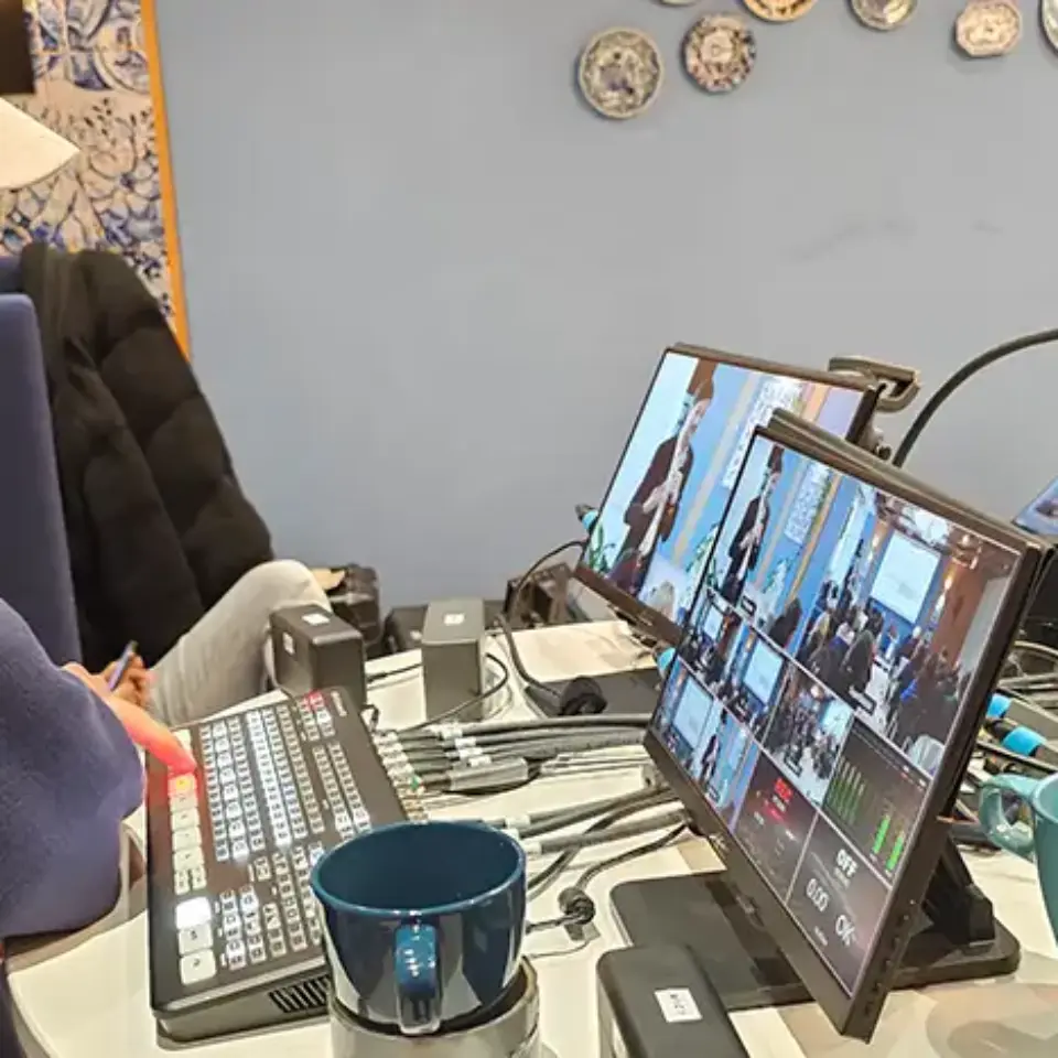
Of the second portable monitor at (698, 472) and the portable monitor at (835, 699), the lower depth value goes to the portable monitor.
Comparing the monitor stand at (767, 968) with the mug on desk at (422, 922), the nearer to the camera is the mug on desk.
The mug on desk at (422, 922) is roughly 10.4 centimetres across.
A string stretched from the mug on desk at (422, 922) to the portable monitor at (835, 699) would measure 24.7 centimetres.
